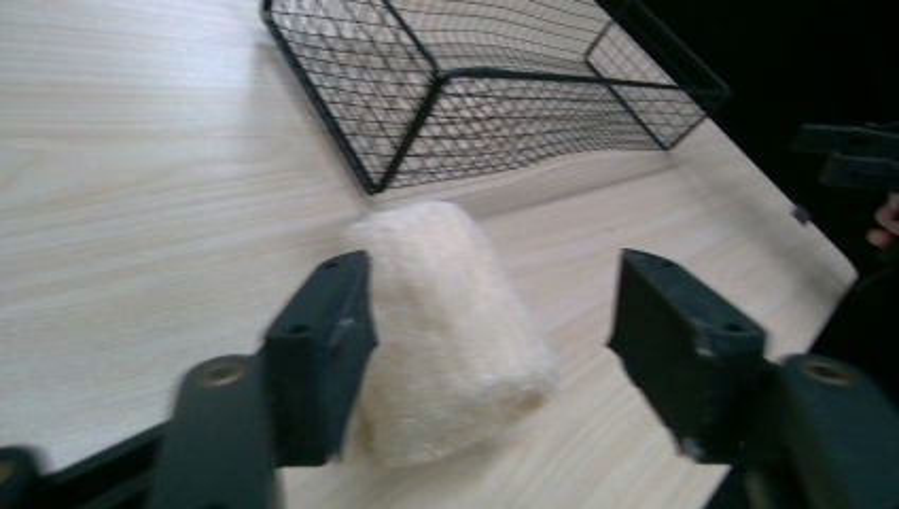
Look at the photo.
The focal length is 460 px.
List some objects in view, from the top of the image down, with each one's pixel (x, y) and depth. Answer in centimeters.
- black wire basket: [410, 92]; 31.0 cm
- white folded towel: [459, 359]; 13.2 cm

